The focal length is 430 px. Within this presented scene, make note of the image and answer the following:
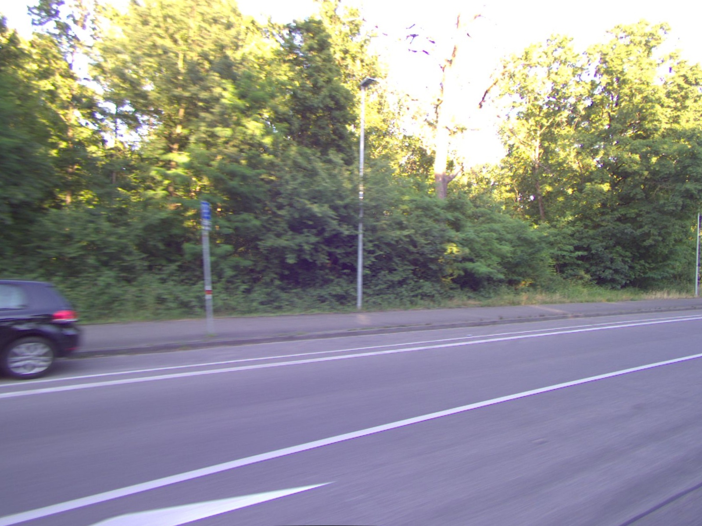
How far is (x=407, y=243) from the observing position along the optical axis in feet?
62.7

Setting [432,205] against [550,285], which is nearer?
[432,205]

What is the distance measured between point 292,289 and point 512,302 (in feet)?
37.5

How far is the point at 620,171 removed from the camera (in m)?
33.0

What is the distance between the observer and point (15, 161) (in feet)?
44.1

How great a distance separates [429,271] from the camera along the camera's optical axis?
796 inches

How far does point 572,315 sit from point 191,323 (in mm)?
14878

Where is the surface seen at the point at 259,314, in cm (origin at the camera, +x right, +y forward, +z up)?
(-305, 1411, -165)

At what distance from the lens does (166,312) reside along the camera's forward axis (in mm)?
12639

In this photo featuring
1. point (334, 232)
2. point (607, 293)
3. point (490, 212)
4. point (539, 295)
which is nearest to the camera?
point (334, 232)

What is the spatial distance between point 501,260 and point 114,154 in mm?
21066

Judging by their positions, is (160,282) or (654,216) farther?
(654,216)

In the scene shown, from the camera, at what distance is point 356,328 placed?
1215 cm

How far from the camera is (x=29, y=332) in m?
6.49

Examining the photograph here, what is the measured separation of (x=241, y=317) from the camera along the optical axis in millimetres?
13301

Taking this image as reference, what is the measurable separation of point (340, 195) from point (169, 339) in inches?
348

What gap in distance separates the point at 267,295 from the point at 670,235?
1249 inches

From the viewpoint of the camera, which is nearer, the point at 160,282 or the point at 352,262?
the point at 160,282

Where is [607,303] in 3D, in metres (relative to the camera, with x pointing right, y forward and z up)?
(13.51, 23.49, -2.03)

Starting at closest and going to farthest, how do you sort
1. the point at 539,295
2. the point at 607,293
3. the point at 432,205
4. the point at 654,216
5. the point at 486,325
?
1. the point at 486,325
2. the point at 432,205
3. the point at 539,295
4. the point at 607,293
5. the point at 654,216

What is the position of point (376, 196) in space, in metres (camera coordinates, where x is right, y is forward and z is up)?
(0.96, 16.55, 2.45)

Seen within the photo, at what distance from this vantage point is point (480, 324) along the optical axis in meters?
14.5

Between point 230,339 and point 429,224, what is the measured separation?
496 inches
